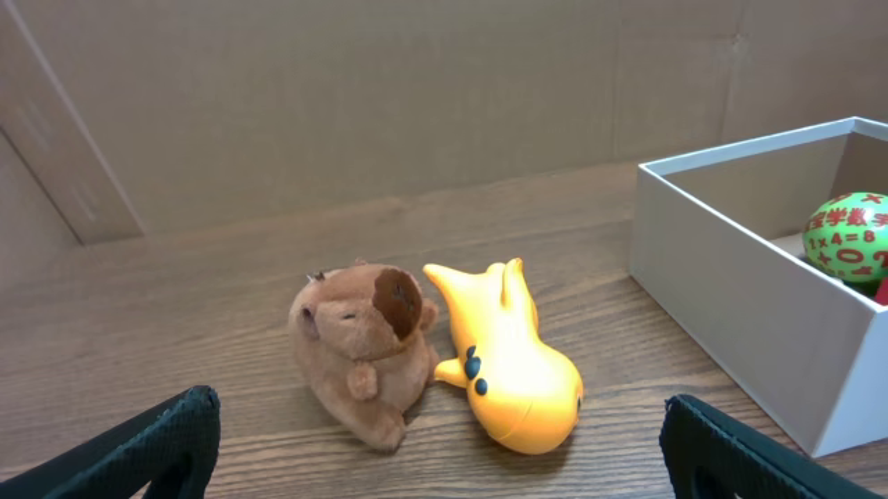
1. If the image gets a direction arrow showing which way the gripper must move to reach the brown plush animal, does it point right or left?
left
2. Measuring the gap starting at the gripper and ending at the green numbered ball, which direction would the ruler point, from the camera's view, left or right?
right
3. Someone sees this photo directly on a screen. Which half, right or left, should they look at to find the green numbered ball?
right
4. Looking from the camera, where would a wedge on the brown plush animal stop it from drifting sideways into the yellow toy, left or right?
right
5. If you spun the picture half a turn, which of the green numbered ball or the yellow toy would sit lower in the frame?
the green numbered ball
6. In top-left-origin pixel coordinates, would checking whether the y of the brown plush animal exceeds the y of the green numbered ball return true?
yes
